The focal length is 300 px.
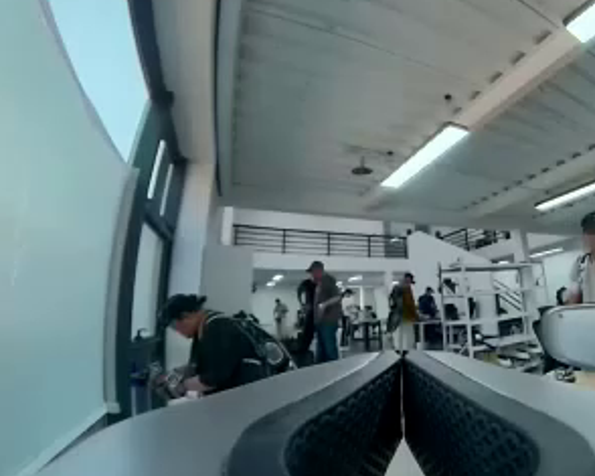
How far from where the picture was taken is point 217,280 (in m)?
2.630

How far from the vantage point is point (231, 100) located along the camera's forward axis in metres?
2.141

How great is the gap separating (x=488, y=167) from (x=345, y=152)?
5.663ft

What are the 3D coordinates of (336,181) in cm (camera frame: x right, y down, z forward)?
(46.8, -69.8, 375.5)

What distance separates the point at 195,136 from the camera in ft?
7.938

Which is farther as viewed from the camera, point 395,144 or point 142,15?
point 395,144

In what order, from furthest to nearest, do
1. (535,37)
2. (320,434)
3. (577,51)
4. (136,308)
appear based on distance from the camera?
(136,308) → (535,37) → (577,51) → (320,434)

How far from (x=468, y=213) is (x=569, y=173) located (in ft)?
5.524

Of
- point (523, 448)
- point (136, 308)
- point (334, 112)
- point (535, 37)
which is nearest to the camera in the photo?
point (523, 448)

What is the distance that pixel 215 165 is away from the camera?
3.127 meters

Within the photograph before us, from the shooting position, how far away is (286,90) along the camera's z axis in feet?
7.190

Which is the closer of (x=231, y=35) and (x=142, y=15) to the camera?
(x=142, y=15)

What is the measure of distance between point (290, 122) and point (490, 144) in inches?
78.51

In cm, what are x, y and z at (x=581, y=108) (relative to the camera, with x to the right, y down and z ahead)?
(237.9, -111.9, 173.0)

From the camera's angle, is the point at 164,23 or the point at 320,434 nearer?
the point at 320,434

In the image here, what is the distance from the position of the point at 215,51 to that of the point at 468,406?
2.015 metres

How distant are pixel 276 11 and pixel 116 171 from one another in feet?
3.911

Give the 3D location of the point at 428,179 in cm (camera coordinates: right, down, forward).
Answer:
(158.2, -72.2, 348.8)

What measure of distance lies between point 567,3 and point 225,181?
3.482 m

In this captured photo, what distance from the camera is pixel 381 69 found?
1837 mm

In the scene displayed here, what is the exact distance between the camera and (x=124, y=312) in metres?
1.588

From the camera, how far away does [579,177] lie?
2689 millimetres

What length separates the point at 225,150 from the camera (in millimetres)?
2848
